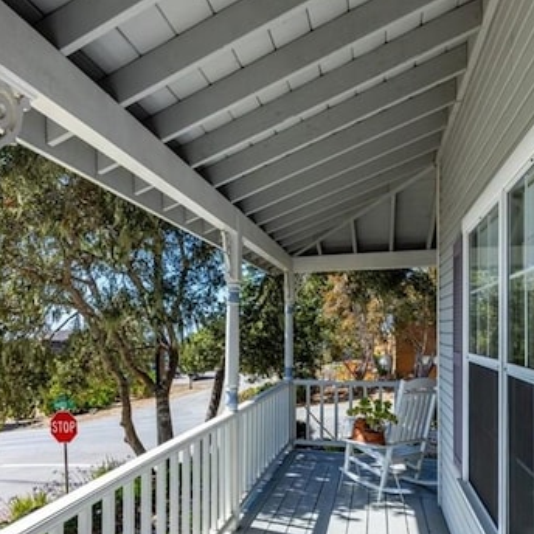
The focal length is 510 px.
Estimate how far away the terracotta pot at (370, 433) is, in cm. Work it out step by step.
Endpoints: (351, 436), (384, 436)
Real size: about 31.1 cm
Size in pixels = 384 - 351 = 33 px
Distance = focal length * real size / size in pixels = 510 * 31.1 / 33 = 480.6 cm
